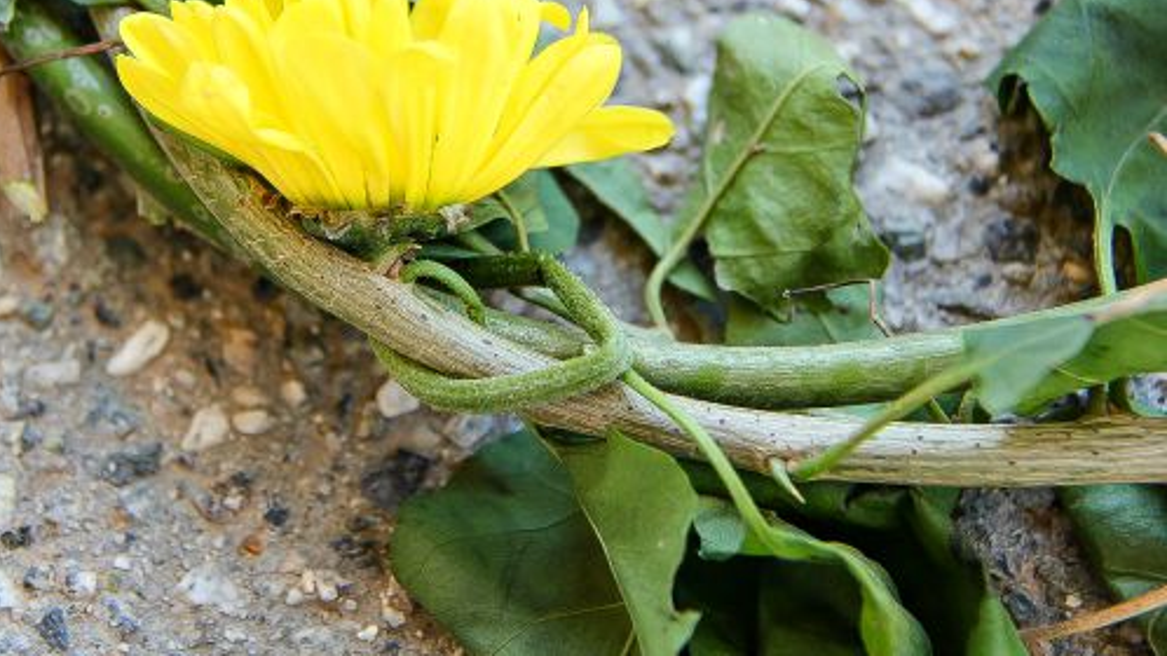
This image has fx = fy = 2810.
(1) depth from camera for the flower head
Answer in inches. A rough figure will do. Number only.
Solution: 9
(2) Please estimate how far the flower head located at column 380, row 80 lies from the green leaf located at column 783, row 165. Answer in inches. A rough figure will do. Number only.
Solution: 2
